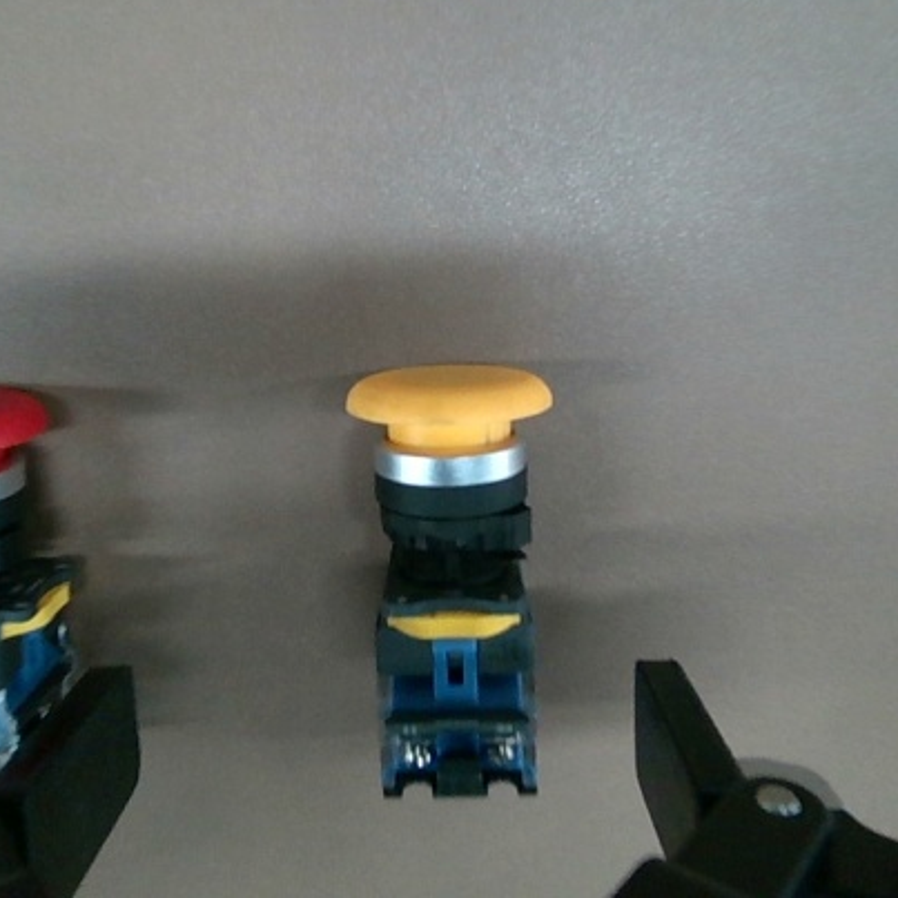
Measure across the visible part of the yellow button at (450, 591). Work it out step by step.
Actual size ≈ 8.2 cm
Edges: (450, 366), (450, 796)
Apparent size = 796 − 366 = 430 px
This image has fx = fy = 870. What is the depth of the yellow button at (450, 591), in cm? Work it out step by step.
Distance from the camera = focal length × actual size ÷ apparent size = 870 × 8.2 ÷ 430 = 16.6 cm
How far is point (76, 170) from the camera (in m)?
0.175
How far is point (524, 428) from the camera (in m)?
0.183
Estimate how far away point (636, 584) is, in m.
0.188
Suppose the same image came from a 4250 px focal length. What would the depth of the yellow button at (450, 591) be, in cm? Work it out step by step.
Distance from the camera = focal length × actual size ÷ apparent size = 4250 × 8.2 ÷ 430 = 81.0 cm
